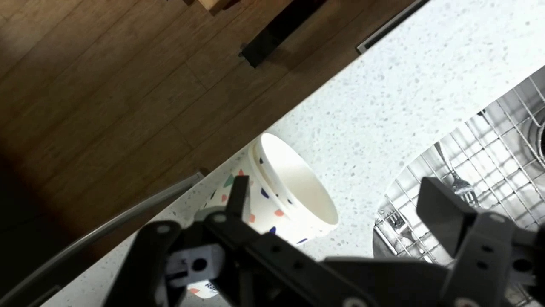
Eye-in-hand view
1. depth of the worktop located at (395, 106)
Depth: 0.266 metres.
2. Work out how far the spot at (6, 24) is from the wooden floor located at (140, 98).
Estimated: 0.593 metres.
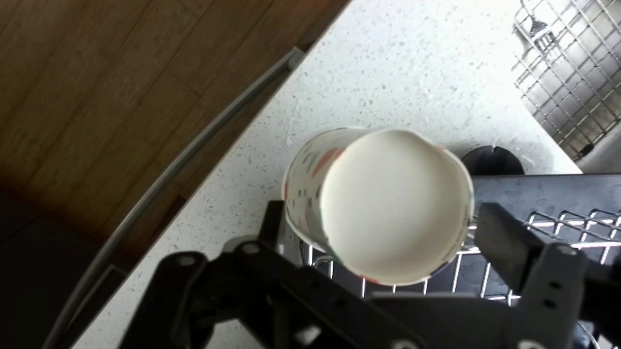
3. depth of the spot at (284, 147)
Depth: 0.324 metres.
4. Work out how far the spot at (40, 149) is from the counter located at (412, 62).
Estimated: 1.336 metres.
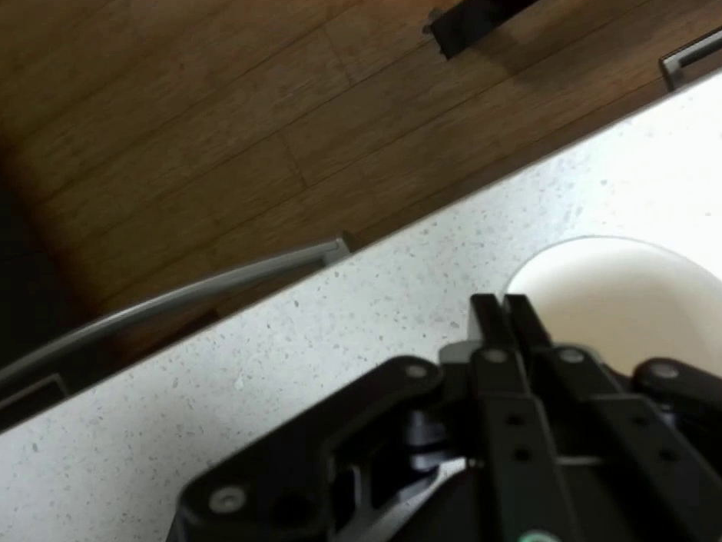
5. depth of the spot at (470, 261)
Depth: 0.284 metres.
6. Work out how far the spot at (549, 191) is from the spot at (71, 397).
Estimated: 0.307 metres.
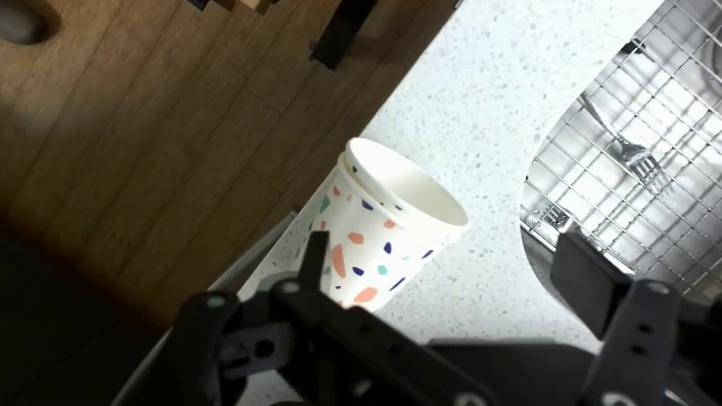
7. depth of the wooden floor located at (170, 141)
Depth: 1.276 metres.
8. Work out how far the spot at (41, 20) is from the coffee cup located at (378, 243).
Estimated: 1.486 metres.
